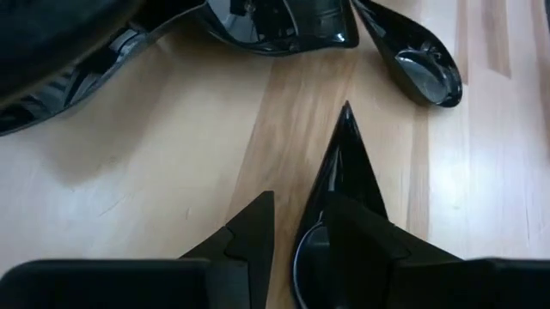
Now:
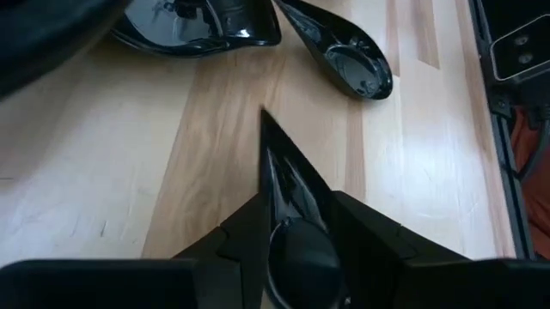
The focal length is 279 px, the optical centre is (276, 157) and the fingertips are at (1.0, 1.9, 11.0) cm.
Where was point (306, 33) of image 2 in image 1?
[379, 36]
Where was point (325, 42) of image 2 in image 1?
[396, 46]
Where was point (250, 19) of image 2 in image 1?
[339, 22]
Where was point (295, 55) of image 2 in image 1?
[366, 58]
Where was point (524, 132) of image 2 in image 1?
out of view
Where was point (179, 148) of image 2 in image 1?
[255, 142]
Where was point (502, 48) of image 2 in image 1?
out of view
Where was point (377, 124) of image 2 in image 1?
[443, 133]
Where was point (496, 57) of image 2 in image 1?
out of view
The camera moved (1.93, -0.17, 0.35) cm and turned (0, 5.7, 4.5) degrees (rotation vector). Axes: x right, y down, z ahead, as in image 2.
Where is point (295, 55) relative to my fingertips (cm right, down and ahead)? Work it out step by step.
Same point in image 1: (366, 58)
Lens distortion: small
With the camera's turn undone = (366, 58) rotated by (0, -5.7, -4.5) degrees = (328, 55)
Shift in x = 328 − 295 = 33 px
Pixels from centre = 328 − 276 = 52 px
Depth = (focal length × move right − pixels from centre × move ahead) / shift = (279 × 1.93 − 52 × 0.35) / 33 = (538.47 − 18.2) / 33 = 520.27 / 33 = 15.8 cm
Right of the camera = (x − centre x) × depth / focal length = (295 − 276) × 15.8 / 279 = 1.1 cm
Down from the camera = (y − centre y) × depth / focal length = (55 − 157) × 15.8 / 279 = -5.8 cm
Offset = (right, down, depth) − fingertips = (1.1, -5.8, 15.8) − (1.0, 1.9, 11.0) = (0.1, -7.7, 4.8) cm
If I closed now, would that point be between the fingertips? no
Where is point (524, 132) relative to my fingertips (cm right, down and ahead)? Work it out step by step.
Same point in image 1: out of view, so can't triangulate
Estimated depth ≈ 20.6 cm
Right of the camera ≈ 18.6 cm
Down from the camera ≈ -1.8 cm
Offset = (right, down, depth) − fingertips = (18.6, -1.8, 20.6) − (1.0, 1.9, 11.0) = (17.6, -3.7, 9.6) cm
If I closed now, would that point be between the fingertips? no
